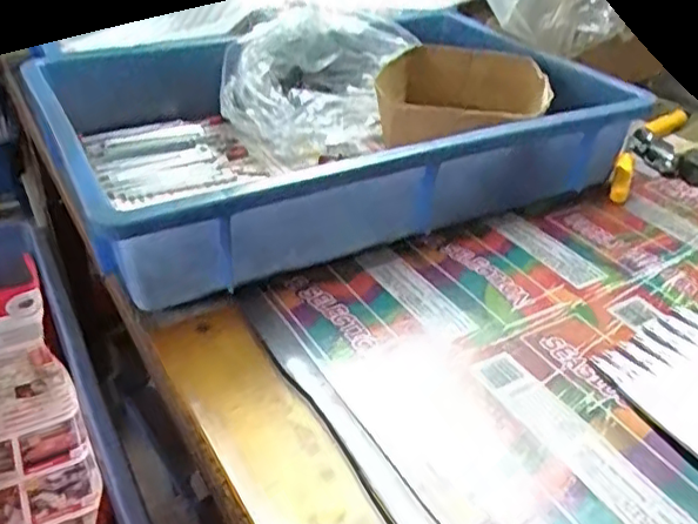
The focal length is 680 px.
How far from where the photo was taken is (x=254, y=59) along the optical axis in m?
0.577

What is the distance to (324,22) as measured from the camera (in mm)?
621

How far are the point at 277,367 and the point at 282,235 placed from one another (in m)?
0.086

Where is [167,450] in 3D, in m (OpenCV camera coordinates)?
(-0.265, 0.276, 0.993)

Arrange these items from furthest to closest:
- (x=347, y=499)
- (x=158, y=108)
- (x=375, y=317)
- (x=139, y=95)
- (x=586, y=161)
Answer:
(x=158, y=108) > (x=139, y=95) > (x=586, y=161) > (x=375, y=317) > (x=347, y=499)

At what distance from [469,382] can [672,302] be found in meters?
0.161

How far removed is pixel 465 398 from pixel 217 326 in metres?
0.149

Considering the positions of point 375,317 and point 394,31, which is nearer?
point 375,317

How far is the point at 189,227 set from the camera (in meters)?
0.373

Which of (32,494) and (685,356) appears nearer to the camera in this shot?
(685,356)

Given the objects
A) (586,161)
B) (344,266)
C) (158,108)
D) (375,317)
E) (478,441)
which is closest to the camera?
(478,441)

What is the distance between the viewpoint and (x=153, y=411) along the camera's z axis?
103.0cm

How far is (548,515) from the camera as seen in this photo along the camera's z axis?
0.307 metres

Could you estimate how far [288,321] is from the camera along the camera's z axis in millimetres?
401

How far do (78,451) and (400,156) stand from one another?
335mm

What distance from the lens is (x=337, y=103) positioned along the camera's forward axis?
590 mm

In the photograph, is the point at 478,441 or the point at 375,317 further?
the point at 375,317

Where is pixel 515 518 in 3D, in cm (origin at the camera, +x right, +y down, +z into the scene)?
(7.5, 11.5, 30.5)

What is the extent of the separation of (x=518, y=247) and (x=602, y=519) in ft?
0.714

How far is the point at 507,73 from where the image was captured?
24.11 inches

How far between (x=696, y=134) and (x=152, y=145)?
49.2 centimetres

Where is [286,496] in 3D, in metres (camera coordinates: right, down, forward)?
(-0.029, 0.108, 0.313)

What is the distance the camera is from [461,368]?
1.258ft
